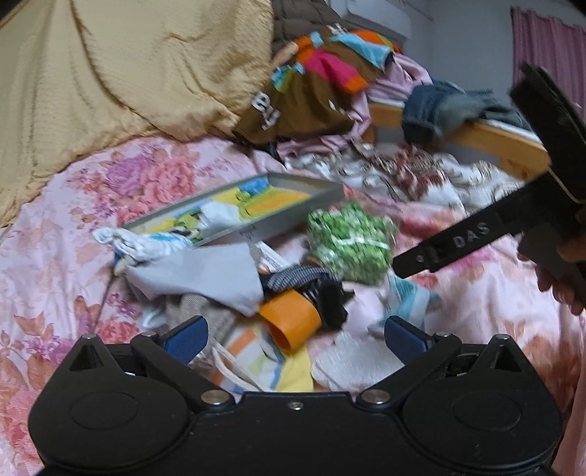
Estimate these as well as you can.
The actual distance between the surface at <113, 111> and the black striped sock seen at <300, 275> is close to seventy-nine centimetres.
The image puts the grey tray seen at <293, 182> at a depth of fifty-six centimetres.
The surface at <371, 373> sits twenty centimetres from the camera.
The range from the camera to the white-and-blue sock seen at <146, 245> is twenty-eight centimetres.
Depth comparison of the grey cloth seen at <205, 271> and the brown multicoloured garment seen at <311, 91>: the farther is the brown multicoloured garment.
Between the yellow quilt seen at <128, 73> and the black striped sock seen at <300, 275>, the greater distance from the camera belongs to the yellow quilt.
